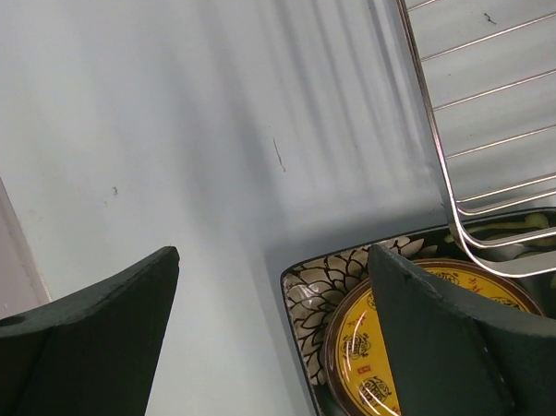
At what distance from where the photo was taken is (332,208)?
0.263 meters

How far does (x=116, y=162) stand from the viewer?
28.8cm

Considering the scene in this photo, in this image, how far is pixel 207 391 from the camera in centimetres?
31.7

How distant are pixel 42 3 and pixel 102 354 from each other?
297 mm

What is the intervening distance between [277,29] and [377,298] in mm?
193

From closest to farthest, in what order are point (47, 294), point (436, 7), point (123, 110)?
point (436, 7)
point (123, 110)
point (47, 294)

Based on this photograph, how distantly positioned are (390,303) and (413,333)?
0.067ft

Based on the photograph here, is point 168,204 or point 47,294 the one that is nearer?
point 168,204

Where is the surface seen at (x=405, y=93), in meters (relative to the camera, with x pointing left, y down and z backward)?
(-0.084, -0.076, -0.238)

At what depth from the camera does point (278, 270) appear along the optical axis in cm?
28.1

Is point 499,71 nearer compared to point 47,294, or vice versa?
point 499,71

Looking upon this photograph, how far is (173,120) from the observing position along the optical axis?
272mm

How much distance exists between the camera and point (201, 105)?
26.6 cm

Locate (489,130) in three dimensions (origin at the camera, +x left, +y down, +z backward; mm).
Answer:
(-136, -50, -233)

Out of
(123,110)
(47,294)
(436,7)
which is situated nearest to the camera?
(436,7)

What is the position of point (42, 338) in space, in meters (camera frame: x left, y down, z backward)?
(0.045, 0.025, -0.068)

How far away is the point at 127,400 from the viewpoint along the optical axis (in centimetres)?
10.3

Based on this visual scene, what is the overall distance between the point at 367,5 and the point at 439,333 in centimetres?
21.9

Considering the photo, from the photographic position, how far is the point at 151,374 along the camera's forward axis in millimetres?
122

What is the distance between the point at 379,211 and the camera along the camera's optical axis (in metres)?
0.258

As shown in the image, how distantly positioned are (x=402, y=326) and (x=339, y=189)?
0.522ft

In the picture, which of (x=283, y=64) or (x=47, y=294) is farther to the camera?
(x=47, y=294)

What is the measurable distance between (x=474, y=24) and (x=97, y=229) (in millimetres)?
313
